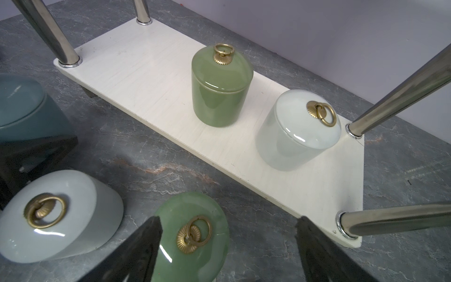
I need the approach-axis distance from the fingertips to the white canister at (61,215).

About 32 mm.

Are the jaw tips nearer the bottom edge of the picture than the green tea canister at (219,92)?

Yes.

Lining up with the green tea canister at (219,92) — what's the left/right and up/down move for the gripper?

Left by 9 mm; up by 50 mm.

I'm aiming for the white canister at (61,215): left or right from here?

Left.

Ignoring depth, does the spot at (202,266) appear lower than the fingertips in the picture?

Yes.

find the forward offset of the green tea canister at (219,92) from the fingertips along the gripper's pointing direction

About 116 mm.

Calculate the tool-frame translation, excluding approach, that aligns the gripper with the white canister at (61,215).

Left by 146 mm; down by 31 mm.

